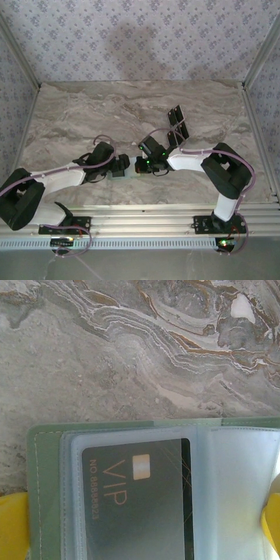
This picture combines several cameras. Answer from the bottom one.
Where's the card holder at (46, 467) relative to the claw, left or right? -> left
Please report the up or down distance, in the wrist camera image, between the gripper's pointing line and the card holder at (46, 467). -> up: 16 mm
